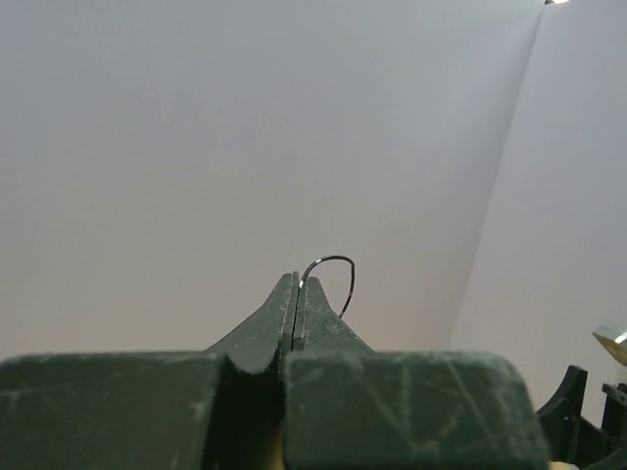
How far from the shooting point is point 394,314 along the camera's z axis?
0.911 m

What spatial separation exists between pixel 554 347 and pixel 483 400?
957 millimetres

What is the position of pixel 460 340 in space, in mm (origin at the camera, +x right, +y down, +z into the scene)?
(386, 266, 1018)

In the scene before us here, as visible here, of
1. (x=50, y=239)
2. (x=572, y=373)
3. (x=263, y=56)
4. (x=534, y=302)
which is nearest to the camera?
(x=572, y=373)

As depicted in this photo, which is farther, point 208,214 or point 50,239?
point 208,214

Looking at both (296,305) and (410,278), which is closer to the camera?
(296,305)

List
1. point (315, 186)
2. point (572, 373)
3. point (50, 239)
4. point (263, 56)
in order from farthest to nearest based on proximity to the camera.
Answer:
point (315, 186) > point (263, 56) > point (50, 239) > point (572, 373)

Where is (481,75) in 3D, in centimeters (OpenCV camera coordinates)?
(36.3, -36.2, 83.5)

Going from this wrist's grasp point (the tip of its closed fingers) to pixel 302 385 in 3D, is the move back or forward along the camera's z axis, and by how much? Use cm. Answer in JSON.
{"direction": "back", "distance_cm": 11.7}

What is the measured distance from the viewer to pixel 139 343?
0.621 meters

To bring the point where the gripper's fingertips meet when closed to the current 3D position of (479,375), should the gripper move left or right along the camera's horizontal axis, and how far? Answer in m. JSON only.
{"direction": "right", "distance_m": 0.020}

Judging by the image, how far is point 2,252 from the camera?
0.493 meters

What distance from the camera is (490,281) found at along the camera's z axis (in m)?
0.953

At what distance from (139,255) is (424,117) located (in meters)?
0.601

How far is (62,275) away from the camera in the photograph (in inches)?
21.13

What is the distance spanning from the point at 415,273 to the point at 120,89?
69.7cm

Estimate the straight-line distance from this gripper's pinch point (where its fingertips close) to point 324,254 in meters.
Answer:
0.608

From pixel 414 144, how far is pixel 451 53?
196 mm

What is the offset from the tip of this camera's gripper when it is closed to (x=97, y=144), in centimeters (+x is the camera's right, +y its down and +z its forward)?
(-28.9, -14.6, 36.3)

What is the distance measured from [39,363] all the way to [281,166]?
64.0cm

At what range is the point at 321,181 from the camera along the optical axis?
707mm

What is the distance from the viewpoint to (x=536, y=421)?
32 mm

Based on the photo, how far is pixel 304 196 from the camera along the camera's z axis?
698 millimetres

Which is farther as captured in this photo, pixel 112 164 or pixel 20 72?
pixel 112 164

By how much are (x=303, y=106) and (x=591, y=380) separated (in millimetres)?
772

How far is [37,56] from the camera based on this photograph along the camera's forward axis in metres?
0.456

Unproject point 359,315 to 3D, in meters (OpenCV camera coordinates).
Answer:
(0.095, 0.167, 0.852)
